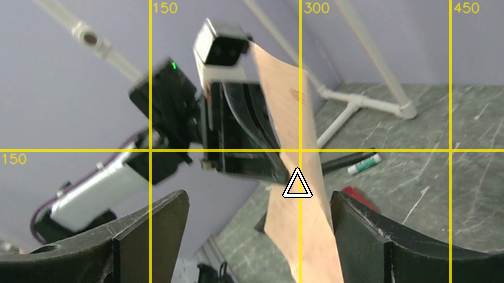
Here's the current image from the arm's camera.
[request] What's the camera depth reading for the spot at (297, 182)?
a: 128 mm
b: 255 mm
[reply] b
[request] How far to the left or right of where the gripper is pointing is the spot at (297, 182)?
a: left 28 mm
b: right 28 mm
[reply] b
